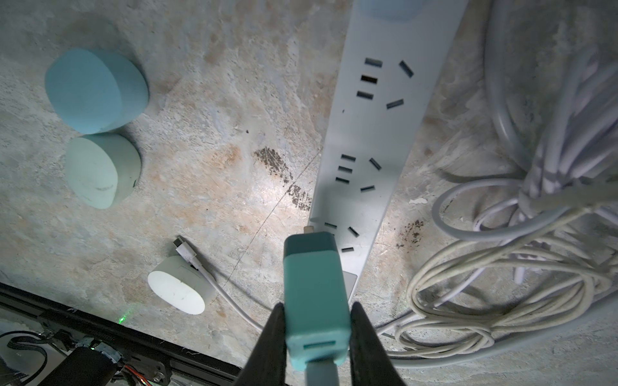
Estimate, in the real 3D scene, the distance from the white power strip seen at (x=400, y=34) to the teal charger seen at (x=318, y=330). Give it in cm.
Roughly 11.2 cm.
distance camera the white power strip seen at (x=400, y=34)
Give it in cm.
About 8.9 cm from the camera.
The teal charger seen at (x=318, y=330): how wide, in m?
Maybe 0.024 m.
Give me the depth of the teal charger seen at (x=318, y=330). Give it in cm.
7.7 cm from the camera.
